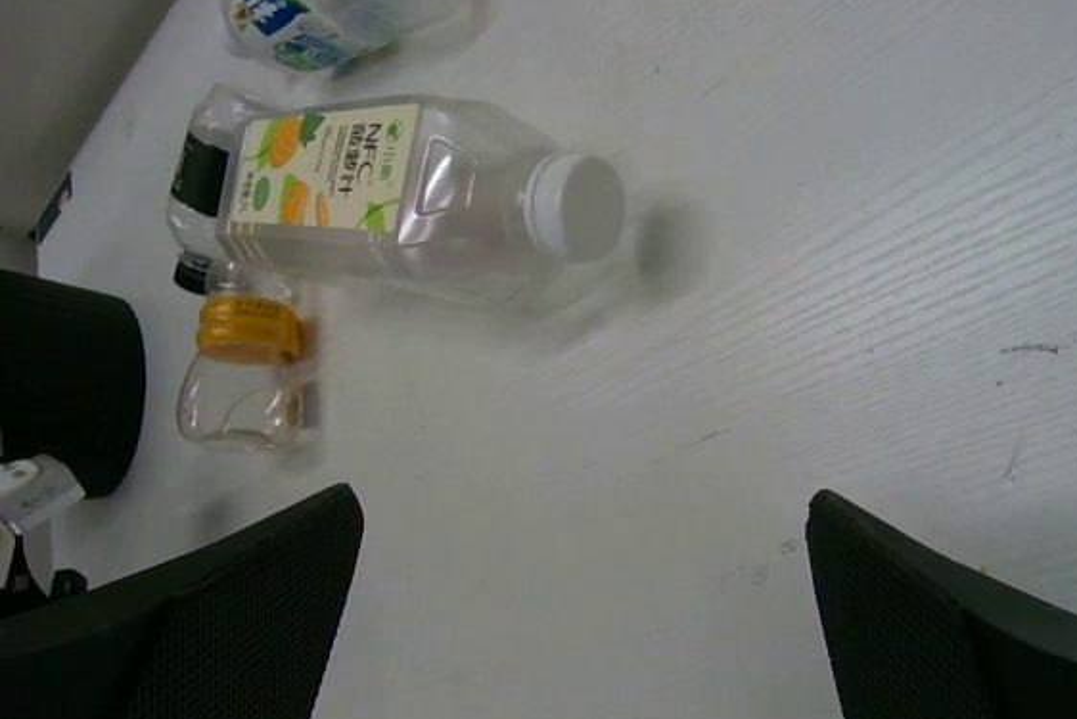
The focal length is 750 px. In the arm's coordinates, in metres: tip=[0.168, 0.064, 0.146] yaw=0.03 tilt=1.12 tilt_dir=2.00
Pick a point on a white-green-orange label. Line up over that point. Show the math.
White-green-orange label: pixel (386, 200)
Going straight down, the gripper lands at: (843, 500)
Offset right in the picture ≈ -0.149 m
Offset up in the picture ≈ 0.116 m
Picture right, in the arm's axes = (cos(yaw), sin(yaw)) = (cos(0.03), sin(0.03)) = (1.000, 0.030)
Picture up, in the arm's axes = (-sin(yaw), cos(yaw)) = (-0.030, 1.000)
Move = offset right × picture right + offset up × picture up = -0.149 × (1.000, 0.030) + 0.116 × (-0.030, 1.000) = (-0.152, 0.112) m
Goal = tip + move = (0.168, 0.064) + (-0.152, 0.112) = (0.016, 0.176) m
Distance to move = √((-0.152)² + 0.112²) = 0.189 m
Lined up already (within 0.02 m)? 0.189 ≥ 0.02, so no
